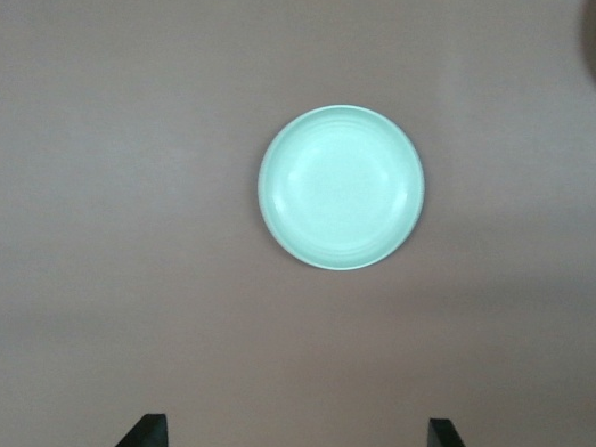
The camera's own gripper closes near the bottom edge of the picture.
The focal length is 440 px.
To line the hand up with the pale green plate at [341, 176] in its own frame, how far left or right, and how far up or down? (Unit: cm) 2.9 cm to the right and 14.9 cm up
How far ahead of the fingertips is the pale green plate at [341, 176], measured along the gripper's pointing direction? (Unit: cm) 40.9 cm
